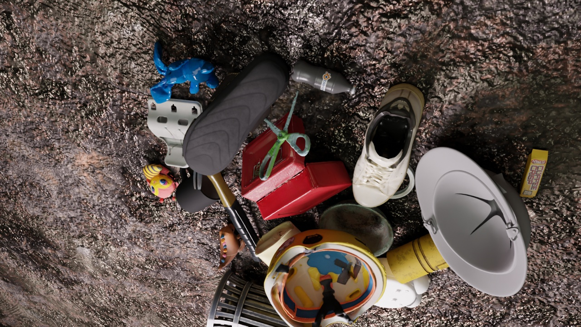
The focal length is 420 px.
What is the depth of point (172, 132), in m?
0.824
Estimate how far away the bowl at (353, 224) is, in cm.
87.0
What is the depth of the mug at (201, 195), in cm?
93.0
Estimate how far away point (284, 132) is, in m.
0.720
